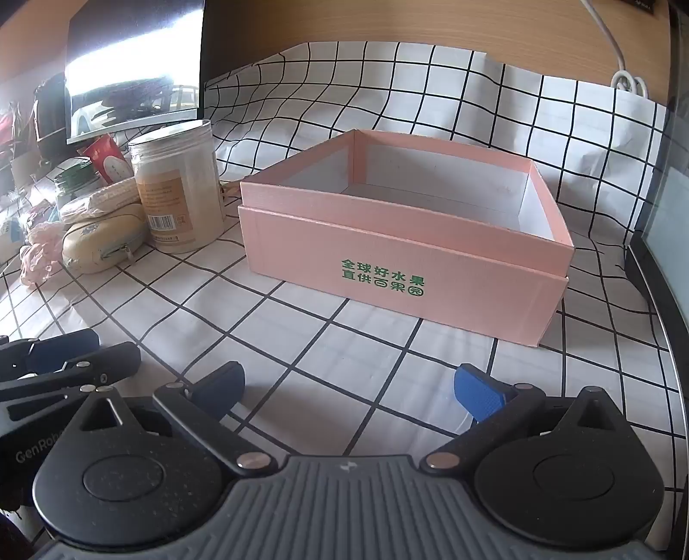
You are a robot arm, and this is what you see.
Could you work out the distance between point (313, 509) and the pink box @ (405, 241)? Answer: approximately 14 cm
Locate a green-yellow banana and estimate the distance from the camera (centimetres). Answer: no green-yellow banana in view
